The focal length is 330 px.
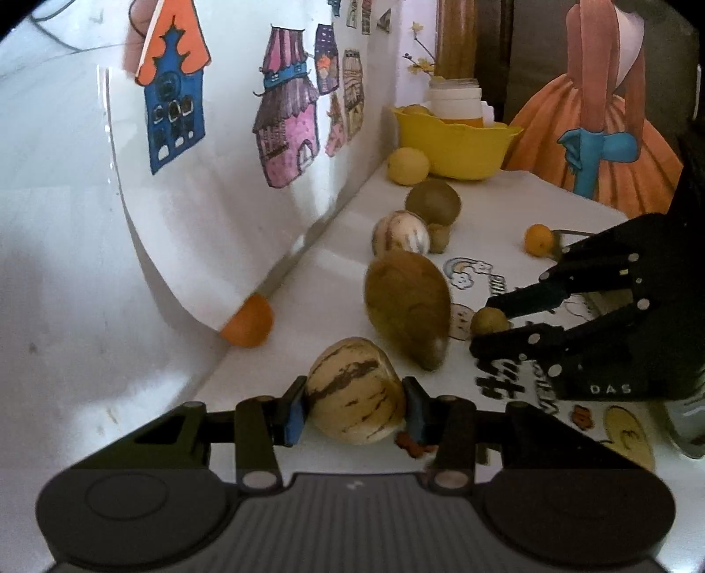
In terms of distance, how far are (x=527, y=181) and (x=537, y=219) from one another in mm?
178

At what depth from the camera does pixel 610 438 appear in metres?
0.147

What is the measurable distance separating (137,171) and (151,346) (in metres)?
0.080

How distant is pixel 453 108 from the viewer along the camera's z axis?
40.9 centimetres

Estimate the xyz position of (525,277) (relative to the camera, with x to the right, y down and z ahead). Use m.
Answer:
(0.161, -0.027, 0.278)

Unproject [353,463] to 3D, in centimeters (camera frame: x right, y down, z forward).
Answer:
(-0.1, 7.6, 14.5)

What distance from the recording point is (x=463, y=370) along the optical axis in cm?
19.3

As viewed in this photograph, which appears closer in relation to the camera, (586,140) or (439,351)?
(439,351)

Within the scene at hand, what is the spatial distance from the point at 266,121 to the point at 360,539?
0.205 m

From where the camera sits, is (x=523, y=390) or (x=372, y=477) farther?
(x=523, y=390)

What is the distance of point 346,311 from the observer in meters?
0.229

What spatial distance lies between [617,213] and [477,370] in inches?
22.57

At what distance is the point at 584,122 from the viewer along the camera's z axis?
59.4 cm

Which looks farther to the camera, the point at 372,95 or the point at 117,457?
the point at 372,95

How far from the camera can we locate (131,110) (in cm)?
8.7

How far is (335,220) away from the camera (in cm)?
33.7

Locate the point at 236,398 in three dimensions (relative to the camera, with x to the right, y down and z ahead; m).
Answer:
(-0.065, 0.050, 0.166)

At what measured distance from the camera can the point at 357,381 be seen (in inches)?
4.92

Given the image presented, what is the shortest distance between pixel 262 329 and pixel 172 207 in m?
0.090

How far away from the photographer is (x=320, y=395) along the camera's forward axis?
0.128 m

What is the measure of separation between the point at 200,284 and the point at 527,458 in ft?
0.458

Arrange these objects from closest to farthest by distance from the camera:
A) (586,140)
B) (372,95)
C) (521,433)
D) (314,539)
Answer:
(314,539) → (521,433) → (372,95) → (586,140)

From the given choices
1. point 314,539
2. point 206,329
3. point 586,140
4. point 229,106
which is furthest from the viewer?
point 586,140
